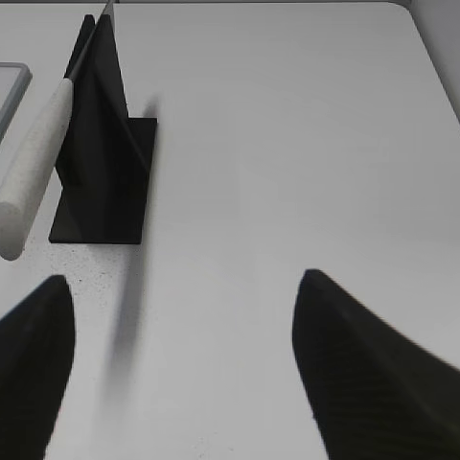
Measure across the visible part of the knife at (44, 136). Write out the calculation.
True size: about 2.0 cm
Opposite edges: (28, 130), (61, 143)
Size in pixels = sqrt((61 - 28)^2 + (143 - 130)^2) = 35 px
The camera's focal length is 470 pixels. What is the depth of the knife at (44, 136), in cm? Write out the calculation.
Distance = focal length * true size / size in pixels = 470 * 2.0 / 35 = 26.9 cm
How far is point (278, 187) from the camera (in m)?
0.424
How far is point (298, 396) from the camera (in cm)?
31.3
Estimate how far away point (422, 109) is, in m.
0.480
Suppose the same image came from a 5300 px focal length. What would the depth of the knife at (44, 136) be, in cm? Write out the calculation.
Distance = focal length * true size / size in pixels = 5300 * 2.0 / 35 = 302.9 cm
